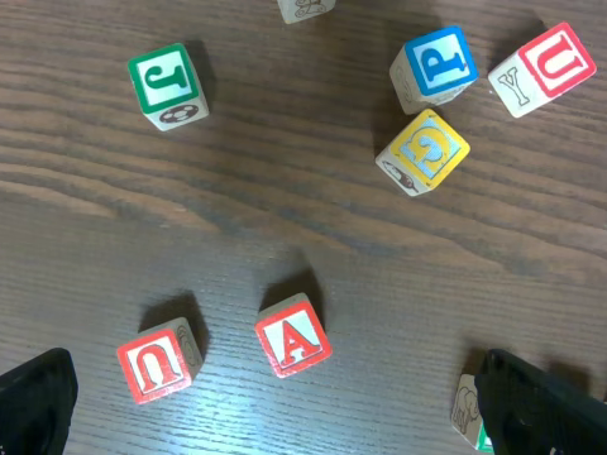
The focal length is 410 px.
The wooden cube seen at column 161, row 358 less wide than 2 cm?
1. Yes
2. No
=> 2. No
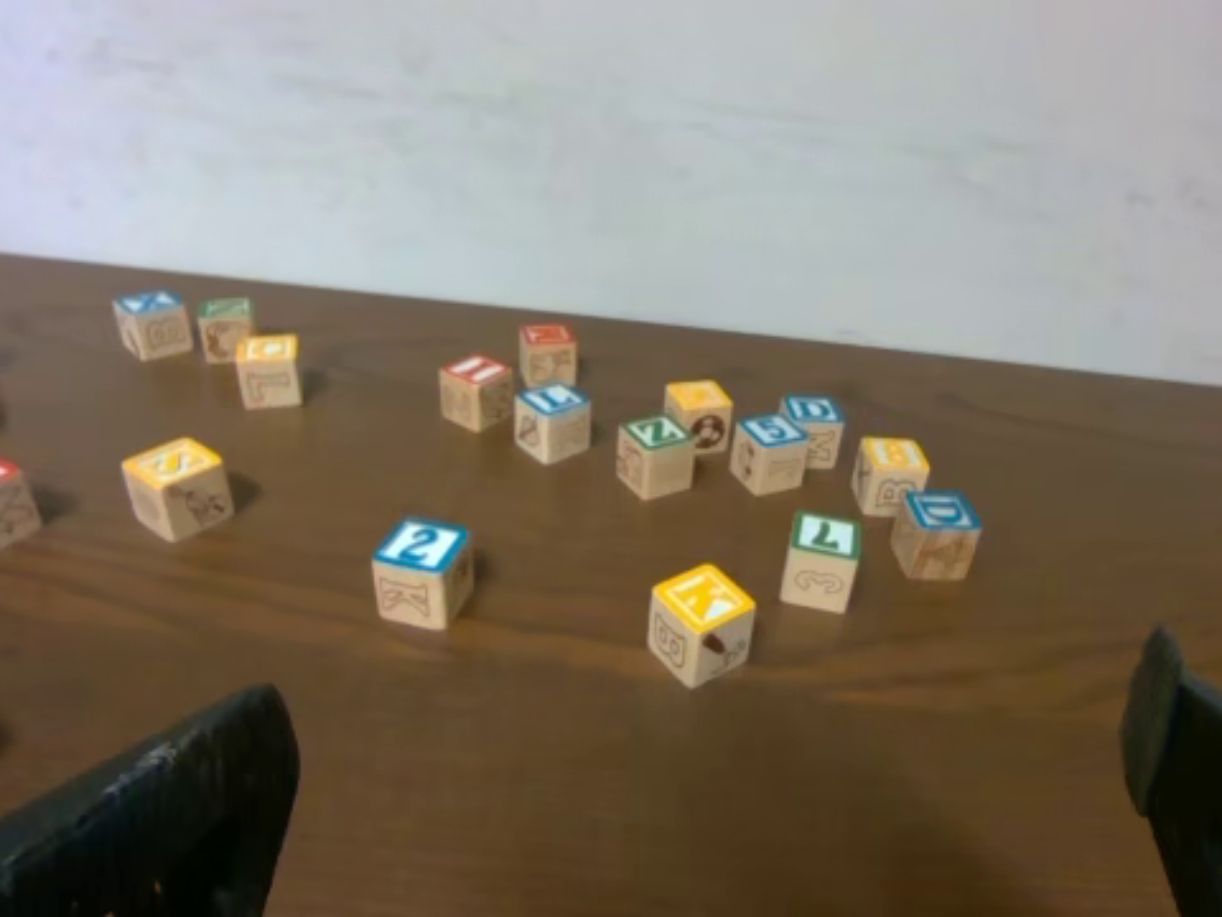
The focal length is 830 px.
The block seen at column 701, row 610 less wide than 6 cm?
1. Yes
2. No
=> 1. Yes
